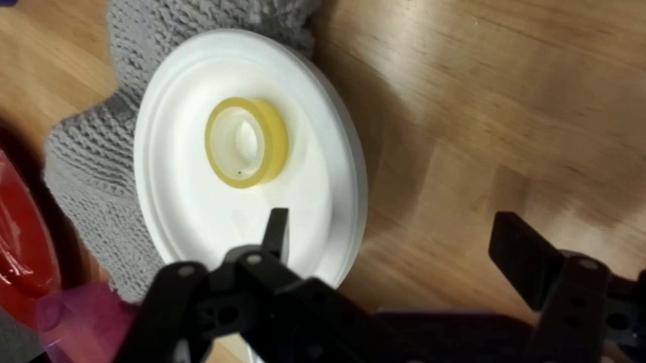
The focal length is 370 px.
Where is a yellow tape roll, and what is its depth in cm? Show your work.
Pixel: (245, 136)
Opposite edges: (240, 97), (252, 185)
Size in pixels = √((252 − 240)² + (185 − 97)²) = 89 px
Physical size ≈ 4.3 cm
Distance from the camera = focal length × physical size ÷ size in pixels = 370 × 4.3 ÷ 89 = 17.9 cm
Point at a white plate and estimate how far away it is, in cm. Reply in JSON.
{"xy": [205, 216], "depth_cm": 22.1}
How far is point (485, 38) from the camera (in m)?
0.155
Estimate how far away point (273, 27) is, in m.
0.178
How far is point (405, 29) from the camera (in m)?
0.169
